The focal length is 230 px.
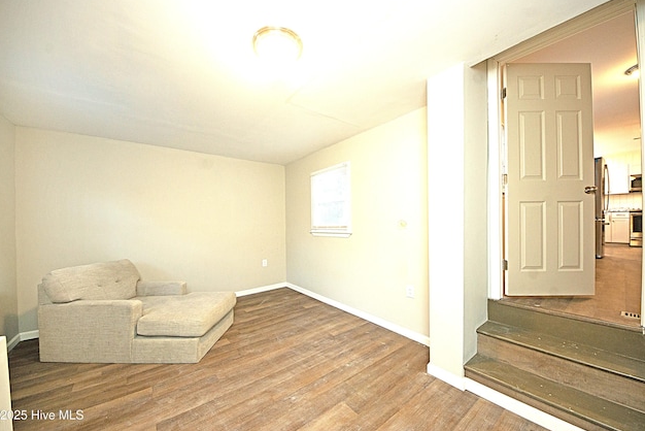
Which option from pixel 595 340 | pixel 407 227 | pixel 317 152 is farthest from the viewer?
pixel 317 152

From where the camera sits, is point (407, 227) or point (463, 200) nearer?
point (463, 200)

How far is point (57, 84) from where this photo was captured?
170 cm

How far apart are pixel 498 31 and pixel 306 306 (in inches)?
130

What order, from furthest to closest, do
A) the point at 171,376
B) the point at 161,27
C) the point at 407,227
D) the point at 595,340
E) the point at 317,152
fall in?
the point at 317,152 > the point at 407,227 > the point at 171,376 > the point at 595,340 > the point at 161,27

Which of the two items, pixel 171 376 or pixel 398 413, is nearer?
pixel 398 413

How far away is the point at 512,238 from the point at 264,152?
3.16 m

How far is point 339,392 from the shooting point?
162cm

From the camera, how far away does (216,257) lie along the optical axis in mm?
3577

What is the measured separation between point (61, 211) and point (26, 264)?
0.62 meters

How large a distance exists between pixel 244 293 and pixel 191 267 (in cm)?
95

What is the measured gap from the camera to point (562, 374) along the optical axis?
143 centimetres

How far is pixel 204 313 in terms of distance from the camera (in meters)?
2.10

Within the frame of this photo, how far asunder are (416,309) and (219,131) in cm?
294

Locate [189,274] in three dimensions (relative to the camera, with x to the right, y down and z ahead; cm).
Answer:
(-195, 87, 331)

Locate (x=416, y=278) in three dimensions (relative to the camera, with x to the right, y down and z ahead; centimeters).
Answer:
(95, 65, 233)

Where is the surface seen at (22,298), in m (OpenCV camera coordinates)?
(-3.18, 0.88, 2.37)

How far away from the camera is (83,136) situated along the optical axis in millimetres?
2669

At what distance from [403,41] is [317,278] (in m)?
3.06

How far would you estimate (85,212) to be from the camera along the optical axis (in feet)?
8.78

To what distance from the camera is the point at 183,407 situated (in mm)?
1482

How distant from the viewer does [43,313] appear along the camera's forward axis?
1906 mm

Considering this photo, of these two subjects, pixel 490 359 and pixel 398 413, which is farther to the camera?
pixel 490 359
